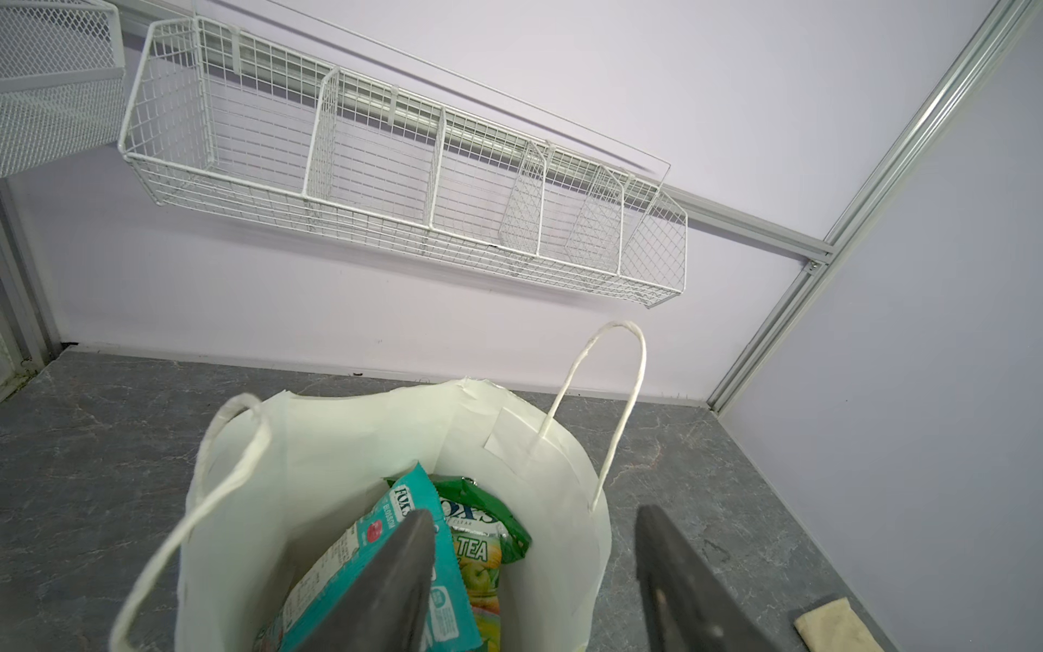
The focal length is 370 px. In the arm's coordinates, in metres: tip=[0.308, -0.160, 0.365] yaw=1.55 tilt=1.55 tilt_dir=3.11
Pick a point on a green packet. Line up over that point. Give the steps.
Green packet: pixel (482, 502)
Going straight down, the gripper lands: below the picture
Offset right in the picture: about 0.027 m
Offset up in the picture: about 0.142 m
Picture right, in the arm's axes = (cos(yaw), sin(yaw)) = (cos(1.55), sin(1.55)) = (0.021, 1.000)
Picture up, in the arm's axes = (-sin(yaw), cos(yaw)) = (-1.000, 0.021)
Move = offset right * picture right + offset up * picture up = 0.027 * (0.021, 1.000) + 0.142 * (-1.000, 0.021) = (-0.141, 0.030) m
Target = tip + move = (0.308, -0.160) + (-0.141, 0.030) = (0.167, -0.130) m
Length of the move = sqrt((-0.141)^2 + 0.030^2) = 0.144 m
Lined up before moving (within 0.02 m)? 0.144 >= 0.02, so no
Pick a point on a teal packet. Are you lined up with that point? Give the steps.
Teal packet: pixel (362, 536)
Going straight down, the gripper lands: below the picture
Offset right in the picture: about -0.054 m
Offset up in the picture: about 0.101 m
Picture right, in the arm's axes = (cos(yaw), sin(yaw)) = (cos(1.55), sin(1.55)) = (0.021, 1.000)
Picture up, in the arm's axes = (-sin(yaw), cos(yaw)) = (-1.000, 0.021)
Move = offset right * picture right + offset up * picture up = -0.054 * (0.021, 1.000) + 0.101 * (-1.000, 0.021) = (-0.102, -0.052) m
Target = tip + move = (0.308, -0.160) + (-0.102, -0.052) = (0.206, -0.212) m
Length of the move = sqrt((-0.102)^2 + (-0.052)^2) = 0.114 m
Lined up (within 0.02 m)? 0.114 >= 0.02, so no
